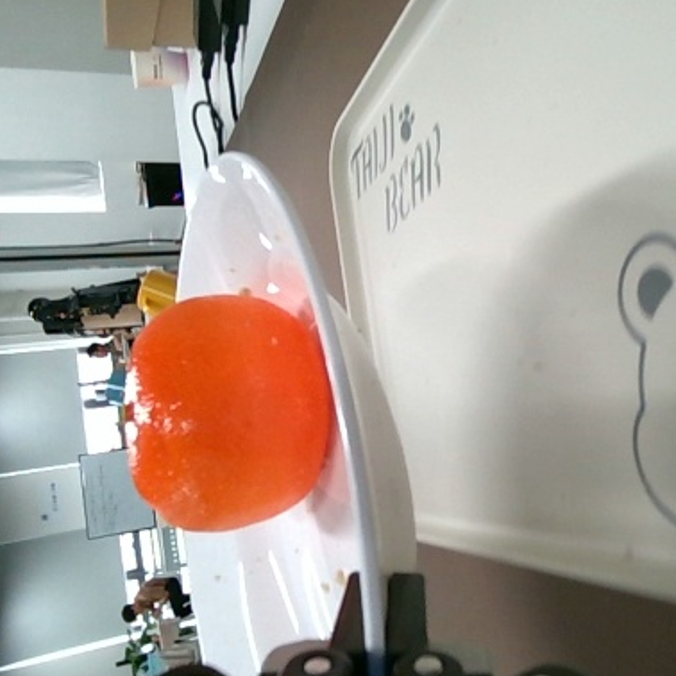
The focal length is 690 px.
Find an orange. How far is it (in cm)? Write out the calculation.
Position in the image: (228, 383)
Edge pixels: (226, 295), (233, 527)
Size in pixels = sqrt((233 - 226)^2 + (527 - 295)^2) = 232 px
True size ≈ 6.9 cm
Depth = focal length * true size / size in pixels = 690 * 6.9 / 232 = 20.5 cm
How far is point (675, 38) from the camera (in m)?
0.199
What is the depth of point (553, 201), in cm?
26.2
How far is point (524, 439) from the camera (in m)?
0.299
